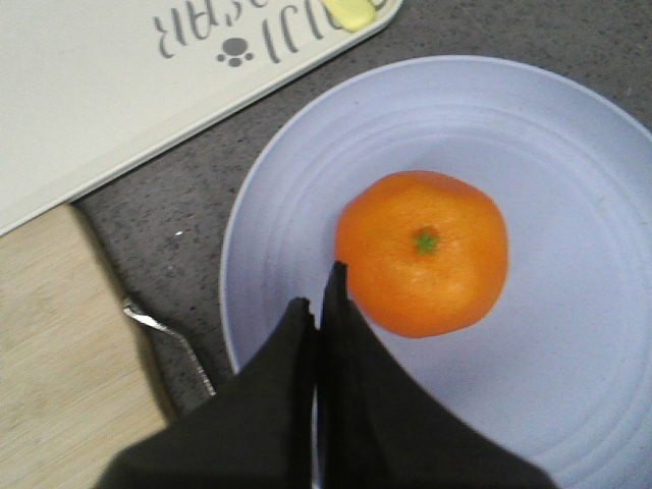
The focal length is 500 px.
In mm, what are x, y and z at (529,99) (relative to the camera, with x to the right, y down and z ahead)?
(102, -62, 254)

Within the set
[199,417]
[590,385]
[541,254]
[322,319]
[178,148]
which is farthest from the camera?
[178,148]

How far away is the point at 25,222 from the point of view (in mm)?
254

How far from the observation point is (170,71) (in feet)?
0.945

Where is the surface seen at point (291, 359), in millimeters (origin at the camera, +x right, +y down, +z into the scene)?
(-6, 25, 90)

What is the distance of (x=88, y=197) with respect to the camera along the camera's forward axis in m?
0.271

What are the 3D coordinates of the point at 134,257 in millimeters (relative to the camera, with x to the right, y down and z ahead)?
(-100, 18, 261)

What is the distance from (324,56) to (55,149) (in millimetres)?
157

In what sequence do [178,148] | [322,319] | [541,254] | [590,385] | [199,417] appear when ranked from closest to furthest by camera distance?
1. [199,417]
2. [322,319]
3. [590,385]
4. [541,254]
5. [178,148]

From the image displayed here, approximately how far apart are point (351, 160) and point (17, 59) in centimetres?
20.8

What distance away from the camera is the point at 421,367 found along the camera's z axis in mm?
239

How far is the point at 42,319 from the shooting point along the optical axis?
0.781 feet

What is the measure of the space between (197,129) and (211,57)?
50 mm

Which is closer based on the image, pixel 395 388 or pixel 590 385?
pixel 395 388

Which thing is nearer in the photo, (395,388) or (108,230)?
(395,388)

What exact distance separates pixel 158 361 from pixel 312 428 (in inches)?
6.44

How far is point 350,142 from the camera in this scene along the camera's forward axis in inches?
10.25

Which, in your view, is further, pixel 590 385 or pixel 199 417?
pixel 590 385

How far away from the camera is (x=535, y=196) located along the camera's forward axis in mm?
256

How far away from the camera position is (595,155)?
250 mm

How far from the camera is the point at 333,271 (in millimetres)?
142

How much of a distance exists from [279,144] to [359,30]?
0.298 ft

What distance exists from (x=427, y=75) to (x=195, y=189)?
0.135 metres
